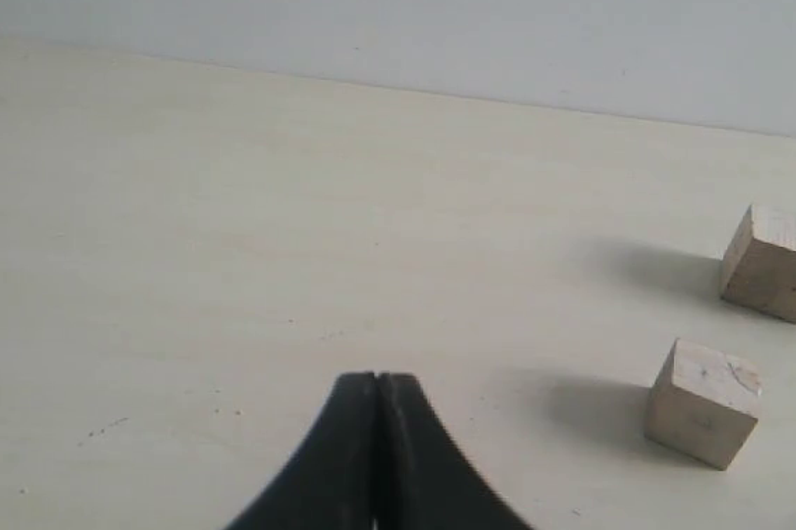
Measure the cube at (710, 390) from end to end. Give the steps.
Actual span ≈ 5.2 cm
Edges: (683, 452), (726, 355)
Apparent span = √((726 - 683)² + (452 - 355)²) = 106 px
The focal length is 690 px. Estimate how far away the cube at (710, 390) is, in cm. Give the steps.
Depth = focal length · actual span / apparent span = 690 · 5.2 / 106 = 33.8 cm
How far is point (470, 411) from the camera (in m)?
0.348
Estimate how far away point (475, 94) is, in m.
0.672
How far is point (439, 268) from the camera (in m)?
0.443
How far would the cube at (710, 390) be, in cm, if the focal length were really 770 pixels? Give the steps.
Depth = focal length · actual span / apparent span = 770 · 5.2 / 106 = 37.8 cm
